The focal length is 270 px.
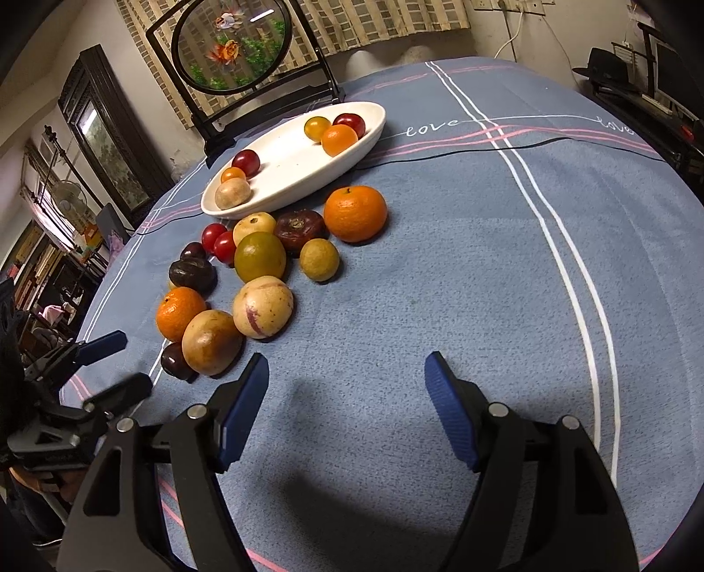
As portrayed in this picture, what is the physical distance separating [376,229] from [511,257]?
3.50 inches

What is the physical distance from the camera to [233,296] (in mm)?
206

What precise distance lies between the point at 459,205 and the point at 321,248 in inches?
3.97

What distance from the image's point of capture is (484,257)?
0.468 feet

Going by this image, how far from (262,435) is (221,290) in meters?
0.138

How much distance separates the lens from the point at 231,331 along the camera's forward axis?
160 mm

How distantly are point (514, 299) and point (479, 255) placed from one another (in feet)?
0.119

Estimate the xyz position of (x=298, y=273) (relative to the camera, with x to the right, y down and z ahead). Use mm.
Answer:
(-36, -10, 193)

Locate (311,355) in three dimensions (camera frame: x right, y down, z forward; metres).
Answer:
(-0.020, 0.038, 0.146)

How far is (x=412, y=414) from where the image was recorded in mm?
107

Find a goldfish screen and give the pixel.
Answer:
(233, 48)

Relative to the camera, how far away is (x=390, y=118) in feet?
1.034

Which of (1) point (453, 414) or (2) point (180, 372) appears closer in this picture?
(1) point (453, 414)

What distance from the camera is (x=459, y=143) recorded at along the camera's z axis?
0.720 ft

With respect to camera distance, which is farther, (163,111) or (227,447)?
(163,111)

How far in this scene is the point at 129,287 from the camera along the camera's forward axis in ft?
1.086

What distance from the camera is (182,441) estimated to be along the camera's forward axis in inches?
2.15

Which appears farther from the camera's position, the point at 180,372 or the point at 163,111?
the point at 163,111
